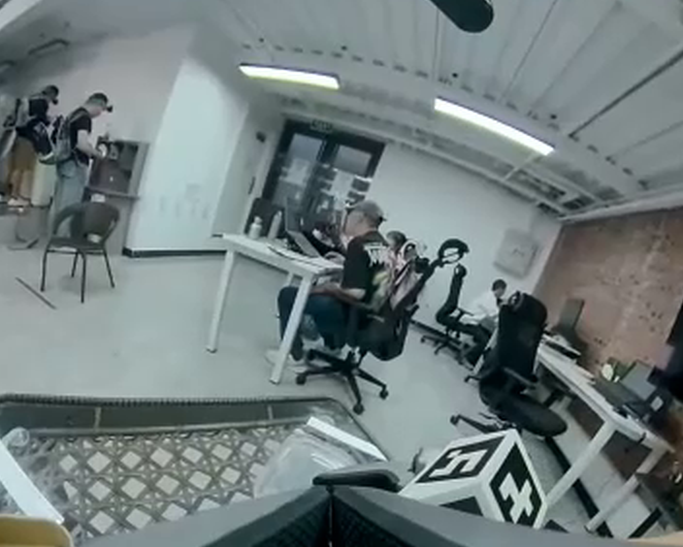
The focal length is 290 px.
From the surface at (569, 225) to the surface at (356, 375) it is 3.96 metres.
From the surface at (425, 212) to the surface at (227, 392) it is 3.77 metres.
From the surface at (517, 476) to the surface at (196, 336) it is 2.01 metres.
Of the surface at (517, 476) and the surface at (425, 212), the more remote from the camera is the surface at (425, 212).
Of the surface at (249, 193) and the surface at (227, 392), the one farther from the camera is the surface at (249, 193).
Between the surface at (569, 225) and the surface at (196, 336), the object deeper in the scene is the surface at (569, 225).
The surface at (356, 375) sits 1.90 metres from the camera.
